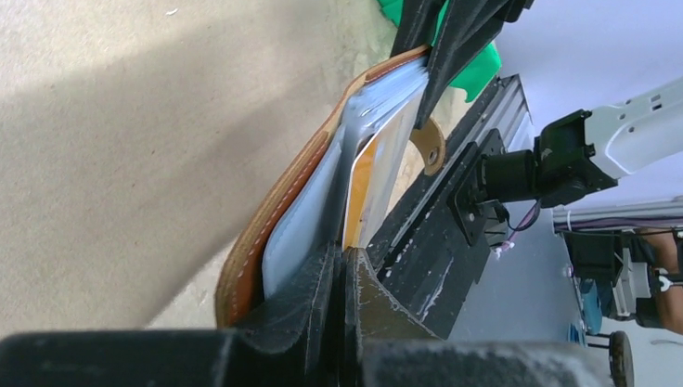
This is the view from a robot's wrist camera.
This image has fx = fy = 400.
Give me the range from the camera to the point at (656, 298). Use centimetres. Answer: 126.8 centimetres
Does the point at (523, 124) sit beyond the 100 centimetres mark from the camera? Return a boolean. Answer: false
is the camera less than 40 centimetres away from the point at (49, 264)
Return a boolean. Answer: true
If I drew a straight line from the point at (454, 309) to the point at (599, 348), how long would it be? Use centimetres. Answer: 225.2 centimetres
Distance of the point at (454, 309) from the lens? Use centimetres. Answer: 41.9 centimetres
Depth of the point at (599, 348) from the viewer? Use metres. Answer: 2.112 metres
